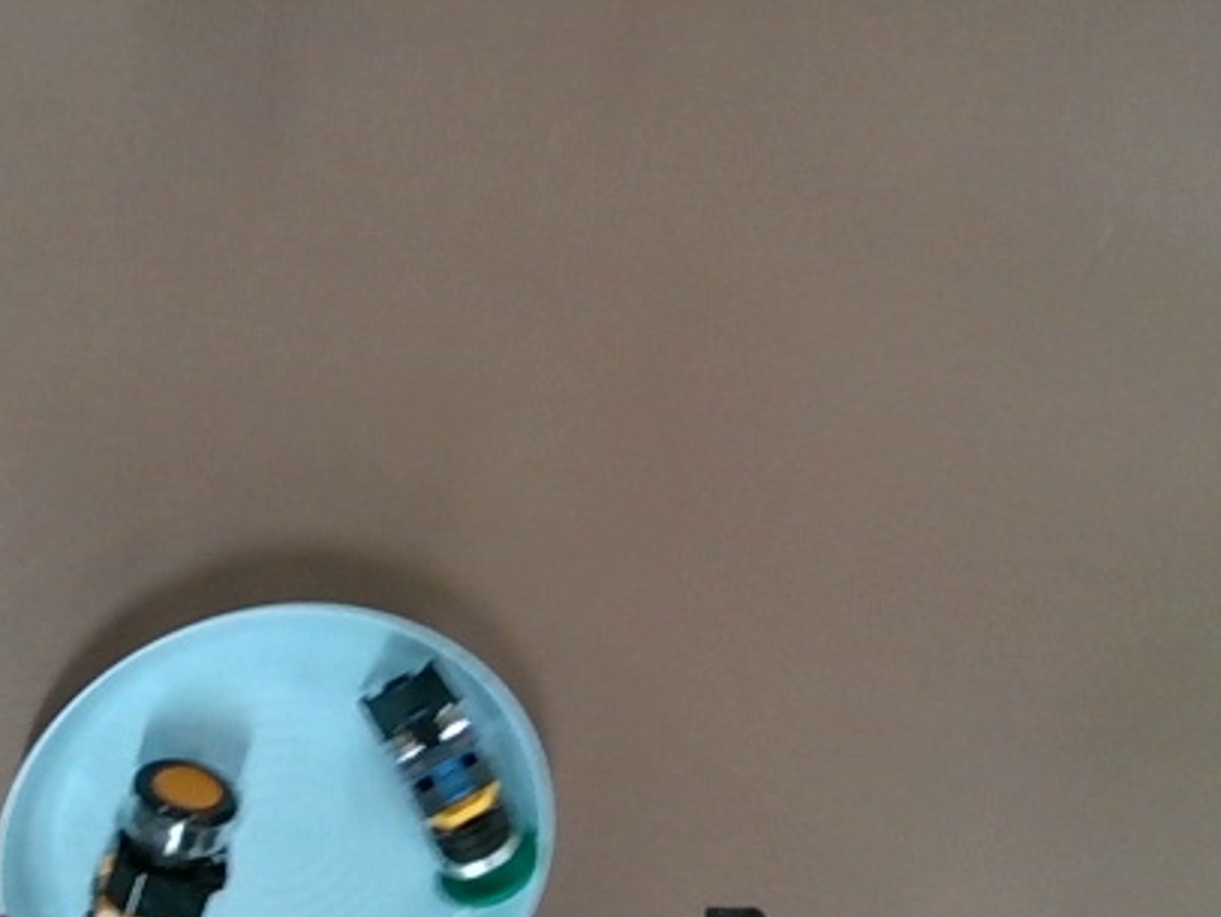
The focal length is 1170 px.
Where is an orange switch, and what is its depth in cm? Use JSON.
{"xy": [157, 867], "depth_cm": 37.3}
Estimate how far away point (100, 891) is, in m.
0.38
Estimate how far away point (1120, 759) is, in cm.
49.7
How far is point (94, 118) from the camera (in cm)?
32.9
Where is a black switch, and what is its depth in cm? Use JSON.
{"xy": [455, 786], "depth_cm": 37.6}
